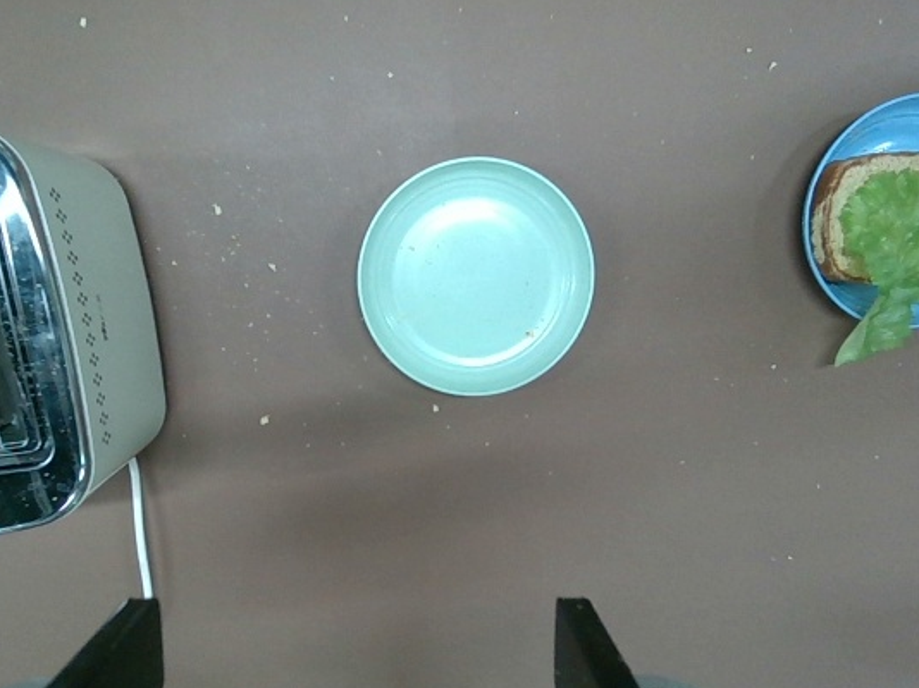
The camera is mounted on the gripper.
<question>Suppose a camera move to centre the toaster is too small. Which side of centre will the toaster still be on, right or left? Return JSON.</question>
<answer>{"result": "left"}</answer>
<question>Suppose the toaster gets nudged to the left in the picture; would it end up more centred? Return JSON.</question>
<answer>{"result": "no"}</answer>
